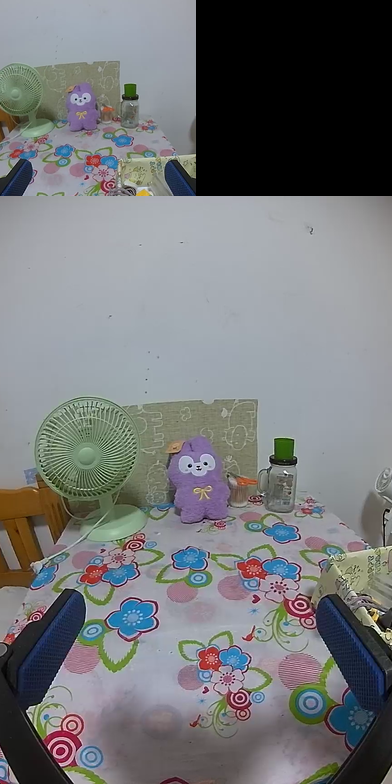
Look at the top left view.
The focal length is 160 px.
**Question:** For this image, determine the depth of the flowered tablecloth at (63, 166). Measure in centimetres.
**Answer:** 47.8

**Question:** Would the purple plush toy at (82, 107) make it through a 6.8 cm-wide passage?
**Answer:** no

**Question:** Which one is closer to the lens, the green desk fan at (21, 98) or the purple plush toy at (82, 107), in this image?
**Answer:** green desk fan

